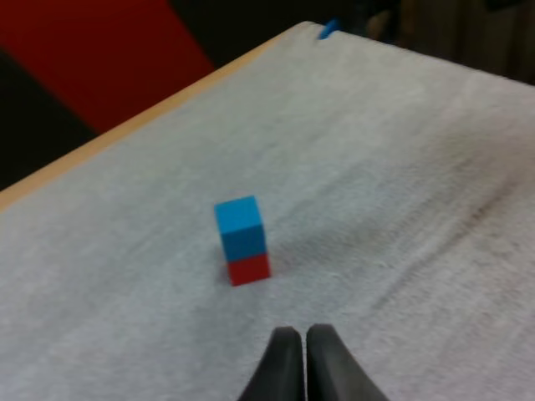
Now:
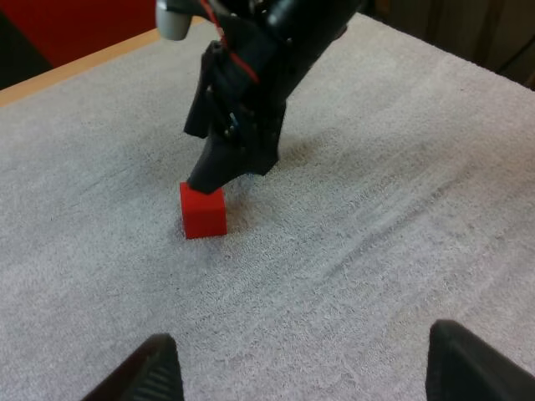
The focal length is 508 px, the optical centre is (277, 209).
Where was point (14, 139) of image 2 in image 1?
[67, 207]
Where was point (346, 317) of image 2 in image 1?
[396, 350]
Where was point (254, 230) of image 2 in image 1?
[297, 271]
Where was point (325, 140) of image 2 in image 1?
[359, 173]
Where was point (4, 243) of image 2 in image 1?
[64, 307]
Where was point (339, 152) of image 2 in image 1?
[374, 183]
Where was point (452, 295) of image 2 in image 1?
[504, 316]
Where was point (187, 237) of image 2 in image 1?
[233, 285]
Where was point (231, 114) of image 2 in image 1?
moved
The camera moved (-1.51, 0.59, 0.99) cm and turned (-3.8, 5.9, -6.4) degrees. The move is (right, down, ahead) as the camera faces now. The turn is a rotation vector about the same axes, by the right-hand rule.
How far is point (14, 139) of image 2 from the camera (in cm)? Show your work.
In image 1: (67, 207)
Lens distortion: small
Without the rotation = (67, 207) rotated by (3.8, -5.9, 6.4) degrees = (5, 145)
Disparity in x = 5 - 14 = -9 px, too small to triangulate
Depth ≈ 58.5 cm
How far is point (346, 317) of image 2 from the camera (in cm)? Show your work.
In image 1: (396, 350)
Lens distortion: small
Without the rotation = (396, 350) rotated by (3.8, -5.9, 6.4) degrees = (327, 321)
Disparity in x = 327 - 346 = -19 px
Pixels from centre = 327 - 277 = 50 px
Depth = (focal length · move right - pixels from centre · move ahead) / disparity = (508 · (-1.51) - 50 · 0.99) / (-19) = (-767.08 - 49.5) / (-19) = -816.58 / (-19) = 43.0 cm
